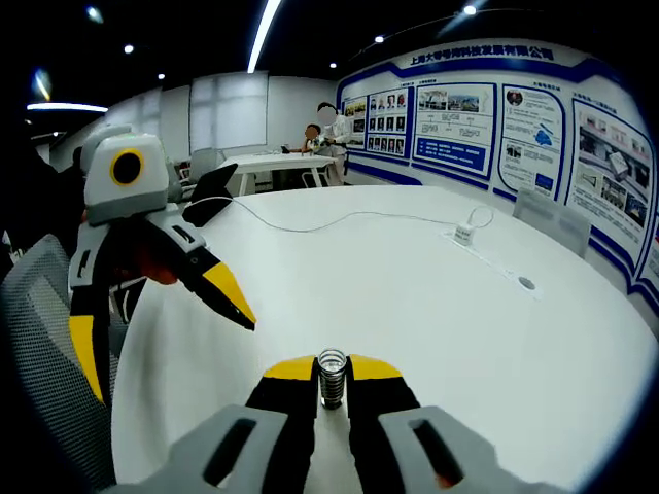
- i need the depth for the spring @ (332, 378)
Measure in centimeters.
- 10.5 cm
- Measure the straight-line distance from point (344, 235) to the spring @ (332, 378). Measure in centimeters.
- 32.0 cm
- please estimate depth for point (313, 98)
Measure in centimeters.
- 383.4 cm
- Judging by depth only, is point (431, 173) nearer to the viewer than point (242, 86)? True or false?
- true
